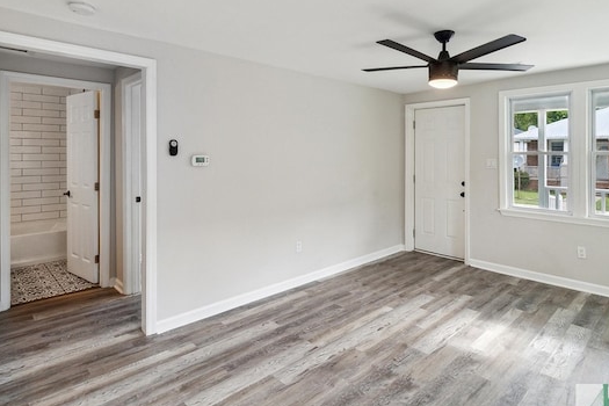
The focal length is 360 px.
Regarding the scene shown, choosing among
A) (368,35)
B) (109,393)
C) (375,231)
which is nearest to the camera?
(109,393)

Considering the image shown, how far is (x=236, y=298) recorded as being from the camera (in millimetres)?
3640

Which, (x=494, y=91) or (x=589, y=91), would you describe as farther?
(x=494, y=91)

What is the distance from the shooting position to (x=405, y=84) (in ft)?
14.9

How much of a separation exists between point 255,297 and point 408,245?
2.70 metres

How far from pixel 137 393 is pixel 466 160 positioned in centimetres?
430

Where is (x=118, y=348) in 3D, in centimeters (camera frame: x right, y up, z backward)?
(-141, -110, -290)

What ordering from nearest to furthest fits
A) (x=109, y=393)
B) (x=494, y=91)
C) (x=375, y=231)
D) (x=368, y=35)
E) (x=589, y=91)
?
1. (x=109, y=393)
2. (x=368, y=35)
3. (x=589, y=91)
4. (x=494, y=91)
5. (x=375, y=231)

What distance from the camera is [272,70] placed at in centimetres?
375

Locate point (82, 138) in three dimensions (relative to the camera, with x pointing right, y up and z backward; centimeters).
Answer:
(-254, 75, -429)

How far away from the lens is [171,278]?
322 centimetres

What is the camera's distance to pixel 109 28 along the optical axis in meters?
2.72

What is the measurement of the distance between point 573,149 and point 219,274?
13.0 feet

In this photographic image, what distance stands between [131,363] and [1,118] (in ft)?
8.54

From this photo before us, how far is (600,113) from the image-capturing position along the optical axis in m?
3.67

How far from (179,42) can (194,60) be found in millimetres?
206

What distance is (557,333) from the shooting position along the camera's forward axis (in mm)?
2930

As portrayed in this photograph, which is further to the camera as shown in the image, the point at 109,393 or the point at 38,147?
the point at 38,147

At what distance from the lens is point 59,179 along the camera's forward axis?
18.3ft

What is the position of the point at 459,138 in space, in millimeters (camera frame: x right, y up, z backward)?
(2122, 879, -4793)

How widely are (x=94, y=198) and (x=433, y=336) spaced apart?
12.5 ft

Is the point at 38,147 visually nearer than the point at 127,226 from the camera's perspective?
No

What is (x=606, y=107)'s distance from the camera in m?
3.63
